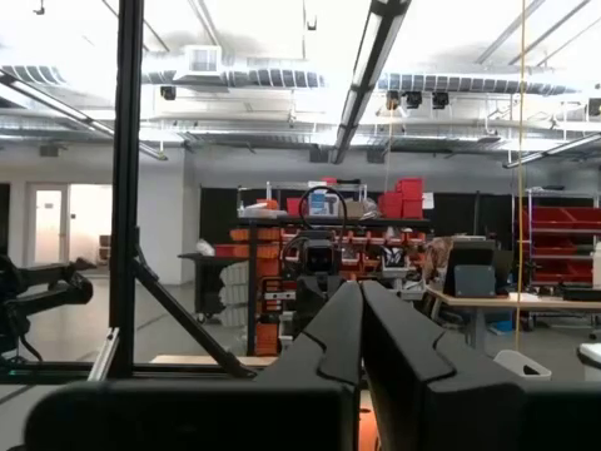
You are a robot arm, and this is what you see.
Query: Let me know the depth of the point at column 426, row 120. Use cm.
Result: about 475.4 cm
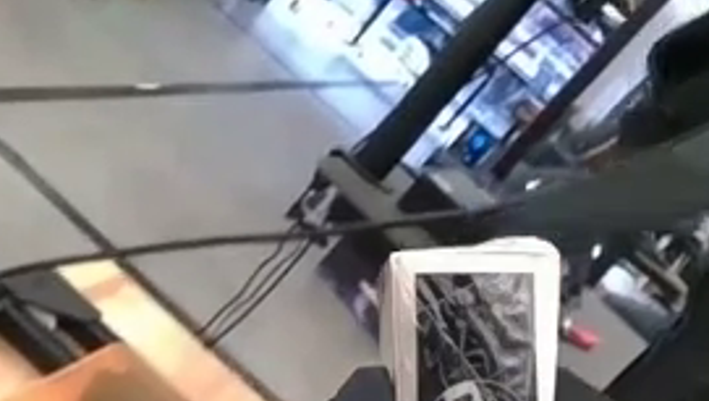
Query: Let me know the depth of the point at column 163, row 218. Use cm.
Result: about 285.4 cm
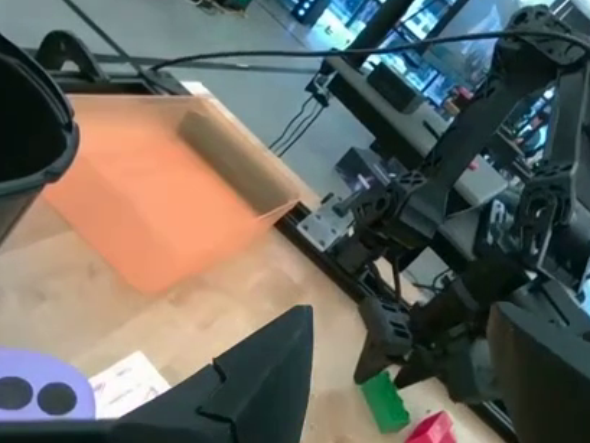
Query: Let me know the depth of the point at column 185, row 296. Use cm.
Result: about 44.6 cm
